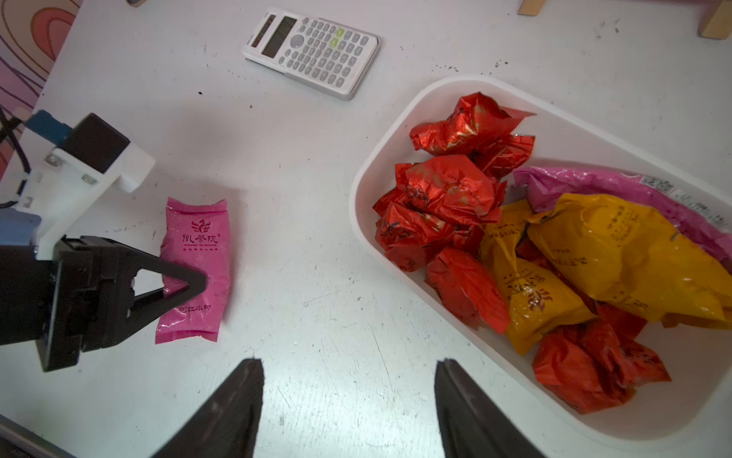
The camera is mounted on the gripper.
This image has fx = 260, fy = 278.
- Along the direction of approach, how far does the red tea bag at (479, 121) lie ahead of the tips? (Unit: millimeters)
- 138 millimeters or so.
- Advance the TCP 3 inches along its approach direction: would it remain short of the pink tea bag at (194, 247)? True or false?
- true
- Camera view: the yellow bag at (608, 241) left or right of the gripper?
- Right.
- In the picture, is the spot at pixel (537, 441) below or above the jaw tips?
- The spot at pixel (537, 441) appears below the jaw tips in the picture.
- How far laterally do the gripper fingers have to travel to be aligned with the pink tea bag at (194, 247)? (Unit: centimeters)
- Looks like 16.7 centimeters left.
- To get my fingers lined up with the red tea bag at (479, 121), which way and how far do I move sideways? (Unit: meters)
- Just about 0.088 meters right.
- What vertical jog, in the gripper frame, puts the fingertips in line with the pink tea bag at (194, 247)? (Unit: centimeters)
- Move 4.5 centimeters down.
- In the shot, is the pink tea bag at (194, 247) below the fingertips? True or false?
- False.
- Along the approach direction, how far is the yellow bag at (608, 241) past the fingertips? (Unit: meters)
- 0.069 meters along the approach axis.
